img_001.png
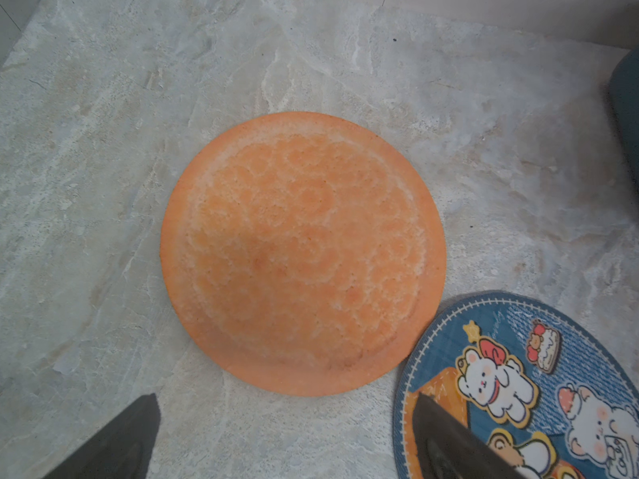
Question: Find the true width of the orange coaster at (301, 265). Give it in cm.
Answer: Around 20.2 centimeters

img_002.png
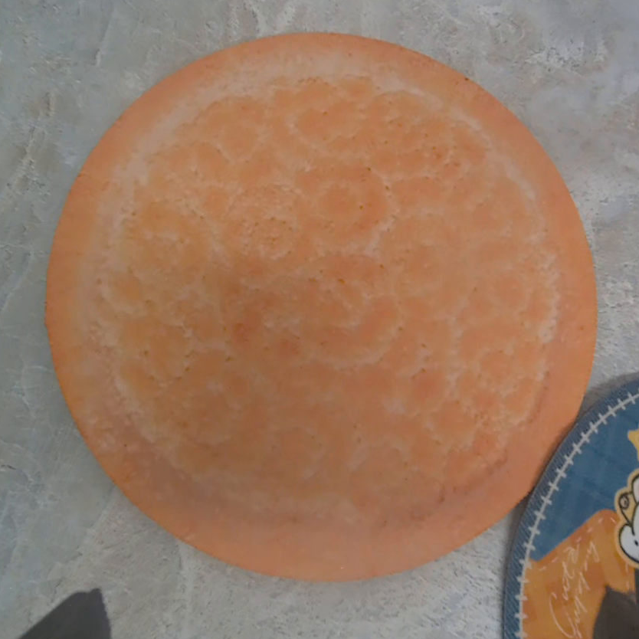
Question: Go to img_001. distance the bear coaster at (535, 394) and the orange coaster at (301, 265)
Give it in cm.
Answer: Around 17.7 centimeters

